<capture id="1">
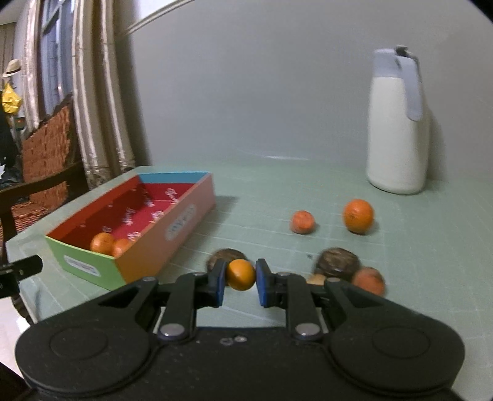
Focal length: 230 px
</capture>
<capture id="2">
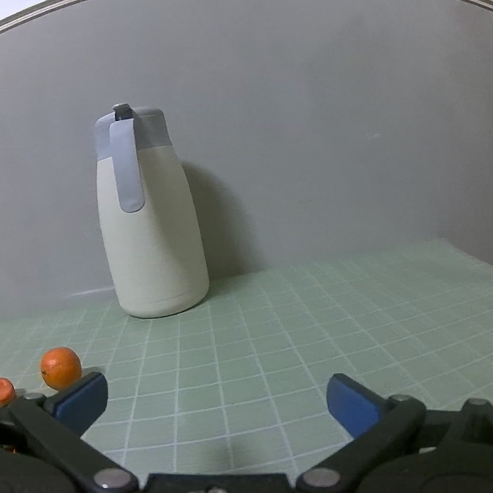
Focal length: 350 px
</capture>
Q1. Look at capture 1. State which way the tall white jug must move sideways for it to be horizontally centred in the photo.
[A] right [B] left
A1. B

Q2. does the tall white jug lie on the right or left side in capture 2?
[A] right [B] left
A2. B

